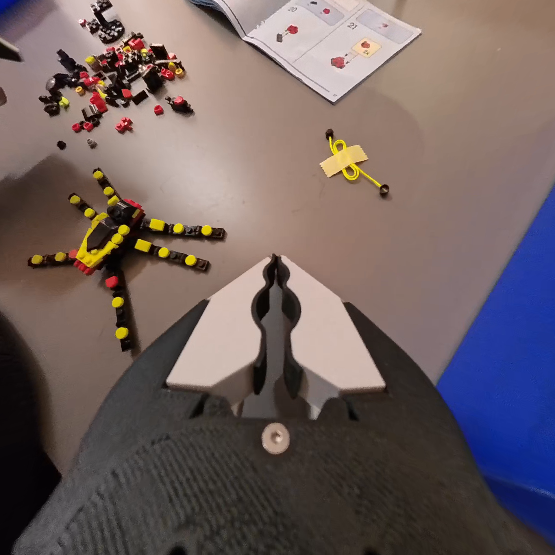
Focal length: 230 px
The camera's distance to the grey table seen at (270, 150) comes out to 198 millimetres.
The spot at (101, 121) appears at a camera distance of 241 millimetres.
A string stretched from the spot at (101, 121) to the grey table seen at (270, 150) would measure 189 millimetres.
The spot at (212, 425) has a depth from the camera of 52 millimetres.
The camera sees the spot at (148, 325) at a depth of 174 millimetres.
Depth-wise, of the spot at (528, 105) and the spot at (135, 13), the nearer is the spot at (528, 105).
